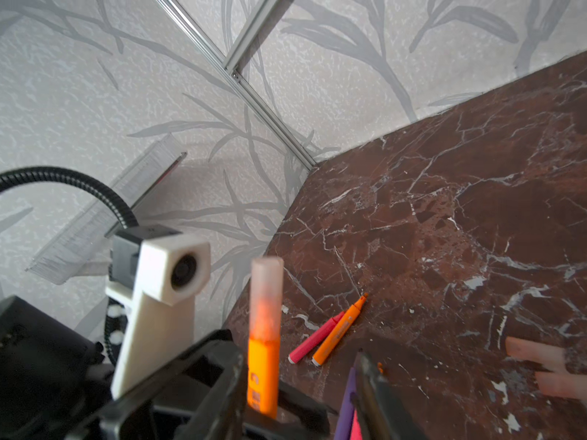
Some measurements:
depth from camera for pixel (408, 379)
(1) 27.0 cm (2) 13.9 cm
(1)
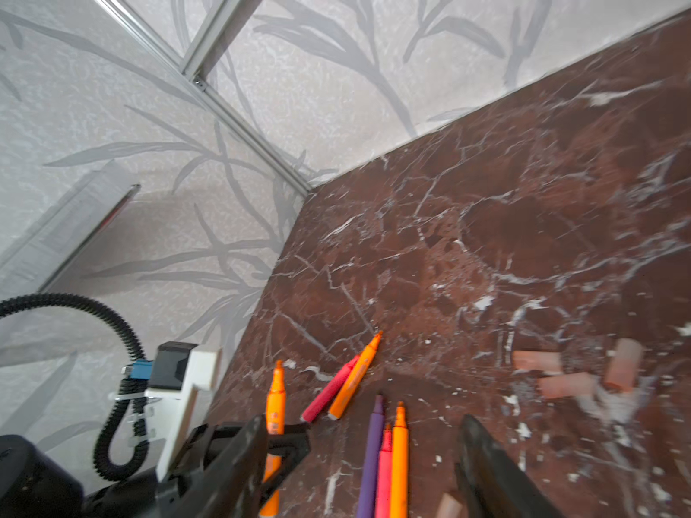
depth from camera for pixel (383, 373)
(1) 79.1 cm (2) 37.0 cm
(2)
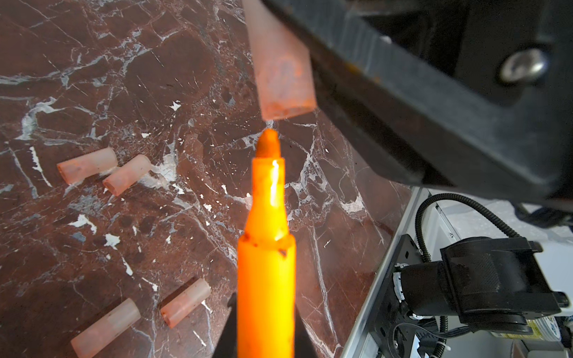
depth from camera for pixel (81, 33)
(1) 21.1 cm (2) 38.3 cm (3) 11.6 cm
(1)
